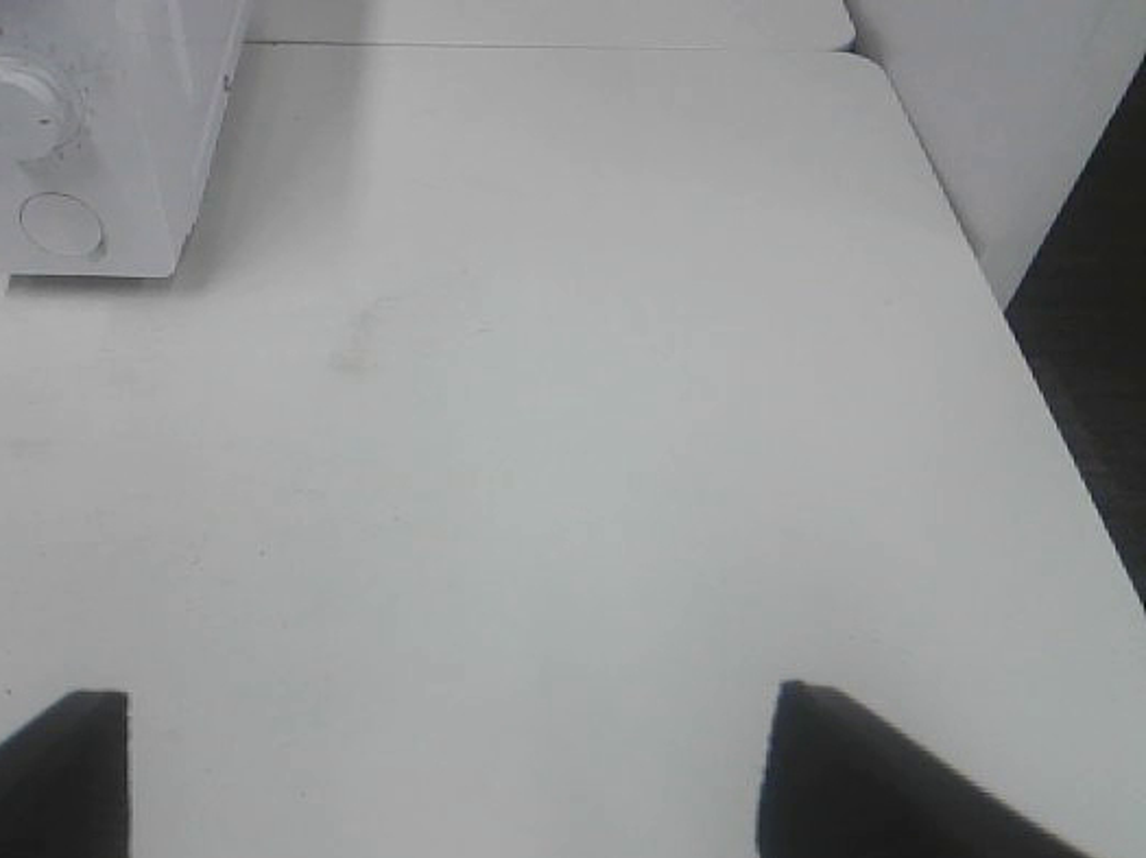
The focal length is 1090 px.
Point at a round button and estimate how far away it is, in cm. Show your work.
Position in the image: (62, 223)
Endpoints: (22, 224), (101, 224)
Size in the image = 101 − 22 = 79 px
True size ≈ 3.5 cm
Depth = focal length × true size / size in the image = 1090 × 3.5 / 79 = 48.3 cm
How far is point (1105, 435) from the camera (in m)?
1.42
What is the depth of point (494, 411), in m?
0.48
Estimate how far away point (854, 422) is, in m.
0.48
